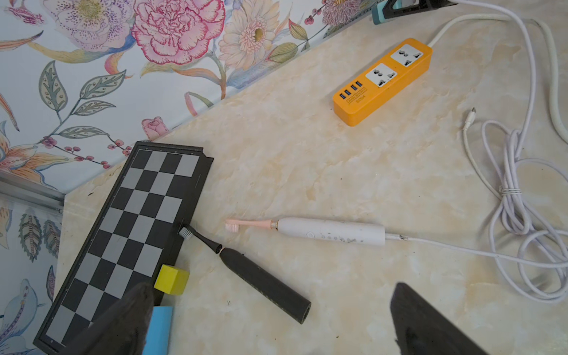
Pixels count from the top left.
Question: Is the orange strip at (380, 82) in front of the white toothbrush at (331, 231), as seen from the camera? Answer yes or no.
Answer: No

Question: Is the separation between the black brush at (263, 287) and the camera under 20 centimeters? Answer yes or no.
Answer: No

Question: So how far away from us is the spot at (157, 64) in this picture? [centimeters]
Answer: 41

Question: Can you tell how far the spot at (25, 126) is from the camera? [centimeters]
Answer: 39

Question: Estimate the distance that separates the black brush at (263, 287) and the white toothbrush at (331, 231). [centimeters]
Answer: 11

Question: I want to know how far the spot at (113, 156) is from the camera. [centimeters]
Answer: 51

